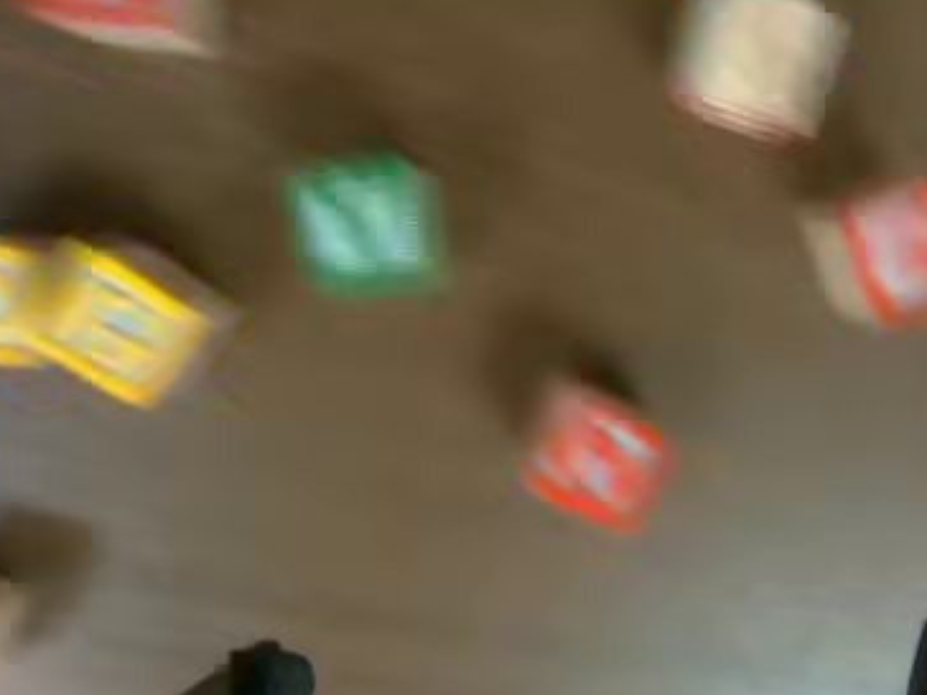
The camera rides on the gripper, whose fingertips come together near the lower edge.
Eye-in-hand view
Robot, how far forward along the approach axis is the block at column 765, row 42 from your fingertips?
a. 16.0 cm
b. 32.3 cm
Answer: a
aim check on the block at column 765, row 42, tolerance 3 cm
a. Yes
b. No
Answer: b
